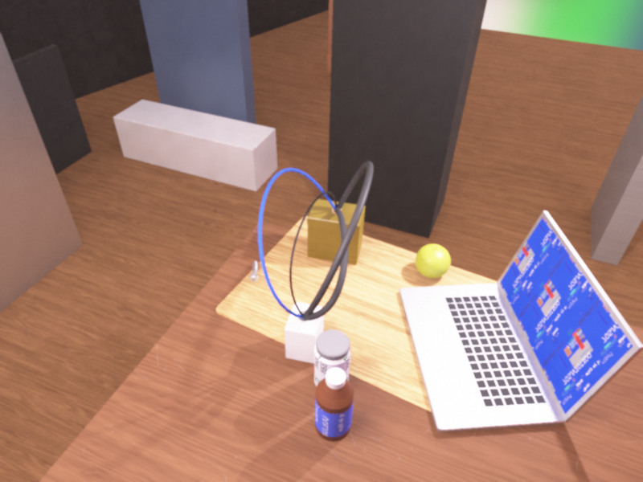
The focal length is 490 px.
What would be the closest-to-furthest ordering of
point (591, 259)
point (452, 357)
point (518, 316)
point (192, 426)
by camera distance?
1. point (192, 426)
2. point (452, 357)
3. point (518, 316)
4. point (591, 259)

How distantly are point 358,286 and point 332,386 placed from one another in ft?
1.25

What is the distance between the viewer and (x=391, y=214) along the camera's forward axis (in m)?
2.31

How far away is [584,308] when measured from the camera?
840 mm

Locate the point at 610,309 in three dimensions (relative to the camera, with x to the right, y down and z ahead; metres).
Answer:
(0.460, 0.109, 0.787)

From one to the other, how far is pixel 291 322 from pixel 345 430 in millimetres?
211

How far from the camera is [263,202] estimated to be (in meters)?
0.87

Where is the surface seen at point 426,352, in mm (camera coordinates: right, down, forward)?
(203, 216, 958)

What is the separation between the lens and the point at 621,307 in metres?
2.00

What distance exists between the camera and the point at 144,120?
2.64 m

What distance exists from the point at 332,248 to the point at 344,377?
0.43 metres

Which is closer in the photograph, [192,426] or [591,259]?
[192,426]

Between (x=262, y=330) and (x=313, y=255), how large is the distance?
24.1 cm

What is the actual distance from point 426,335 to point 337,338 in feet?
0.75

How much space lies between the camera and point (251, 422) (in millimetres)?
854

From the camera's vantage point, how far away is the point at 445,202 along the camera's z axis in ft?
8.34

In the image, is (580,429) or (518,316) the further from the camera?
(518,316)

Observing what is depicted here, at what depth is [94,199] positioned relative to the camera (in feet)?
8.23

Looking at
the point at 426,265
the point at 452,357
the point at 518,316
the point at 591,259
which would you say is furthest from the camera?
the point at 591,259

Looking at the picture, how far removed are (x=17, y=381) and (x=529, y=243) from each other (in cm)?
168.6

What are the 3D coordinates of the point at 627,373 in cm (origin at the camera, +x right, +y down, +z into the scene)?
(58.3, 25.4, 94.3)

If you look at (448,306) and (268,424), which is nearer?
(268,424)

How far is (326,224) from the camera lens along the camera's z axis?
110.1 centimetres
